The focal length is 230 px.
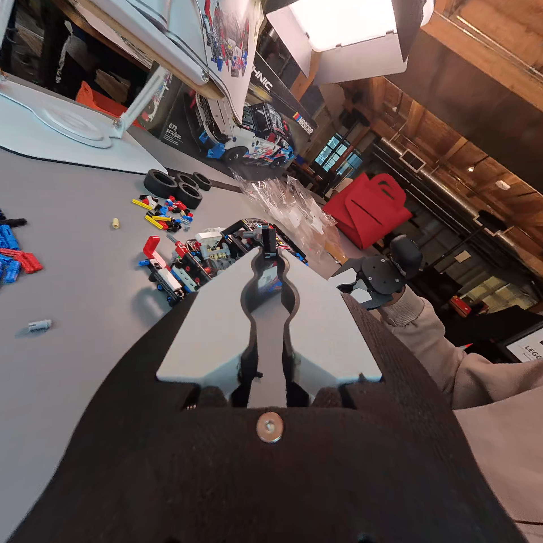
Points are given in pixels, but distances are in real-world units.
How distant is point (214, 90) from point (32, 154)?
0.259 m

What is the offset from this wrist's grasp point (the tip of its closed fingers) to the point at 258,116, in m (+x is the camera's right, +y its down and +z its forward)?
(-0.034, -0.377, 0.424)

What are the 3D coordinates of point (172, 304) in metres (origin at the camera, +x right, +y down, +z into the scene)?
(-0.090, 0.030, 0.207)

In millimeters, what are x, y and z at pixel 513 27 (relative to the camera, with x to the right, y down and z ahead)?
(2801, -2820, 2637)

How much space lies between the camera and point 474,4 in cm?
271.7

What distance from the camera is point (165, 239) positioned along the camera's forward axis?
28.3cm

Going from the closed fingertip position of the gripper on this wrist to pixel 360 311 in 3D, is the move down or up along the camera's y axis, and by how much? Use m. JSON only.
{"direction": "down", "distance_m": 0.030}

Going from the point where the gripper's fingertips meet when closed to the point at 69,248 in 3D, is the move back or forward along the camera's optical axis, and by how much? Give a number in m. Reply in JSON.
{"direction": "forward", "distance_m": 0.040}

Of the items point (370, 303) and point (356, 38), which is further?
point (356, 38)

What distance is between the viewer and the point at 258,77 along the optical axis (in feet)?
1.683

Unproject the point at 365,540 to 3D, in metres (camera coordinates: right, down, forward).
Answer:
(0.015, 0.044, 0.037)

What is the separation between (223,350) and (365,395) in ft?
0.138

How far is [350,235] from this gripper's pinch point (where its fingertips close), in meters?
1.047

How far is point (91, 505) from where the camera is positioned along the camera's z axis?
0.040 meters

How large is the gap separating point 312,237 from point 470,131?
4516 mm

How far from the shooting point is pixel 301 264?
0.116 metres

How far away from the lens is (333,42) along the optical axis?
0.554 m

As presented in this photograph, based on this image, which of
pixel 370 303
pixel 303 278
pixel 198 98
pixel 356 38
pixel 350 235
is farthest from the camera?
pixel 350 235

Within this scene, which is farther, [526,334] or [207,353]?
[526,334]

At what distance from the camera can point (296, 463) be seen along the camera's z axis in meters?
0.045

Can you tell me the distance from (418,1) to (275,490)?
67.0cm

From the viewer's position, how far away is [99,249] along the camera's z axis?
21.1 centimetres

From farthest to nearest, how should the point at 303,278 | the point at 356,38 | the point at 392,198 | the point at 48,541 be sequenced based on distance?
the point at 392,198, the point at 356,38, the point at 303,278, the point at 48,541

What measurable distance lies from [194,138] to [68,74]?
1902mm

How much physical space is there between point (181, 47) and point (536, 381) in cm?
65.0

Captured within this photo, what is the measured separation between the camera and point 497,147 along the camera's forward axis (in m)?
3.348

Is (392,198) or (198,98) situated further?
(392,198)
